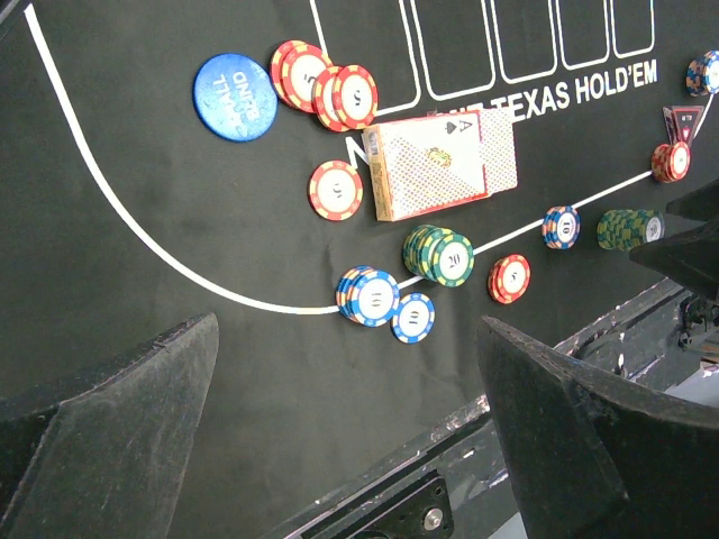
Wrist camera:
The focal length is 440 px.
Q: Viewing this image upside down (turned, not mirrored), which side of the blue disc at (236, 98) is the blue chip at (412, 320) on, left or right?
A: Left.
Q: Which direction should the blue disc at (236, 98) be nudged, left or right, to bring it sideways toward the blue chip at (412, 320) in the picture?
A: Right.
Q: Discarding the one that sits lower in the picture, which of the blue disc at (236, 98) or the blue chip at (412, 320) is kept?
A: The blue disc.
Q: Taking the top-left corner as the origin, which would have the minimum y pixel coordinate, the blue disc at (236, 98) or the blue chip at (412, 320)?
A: The blue disc.
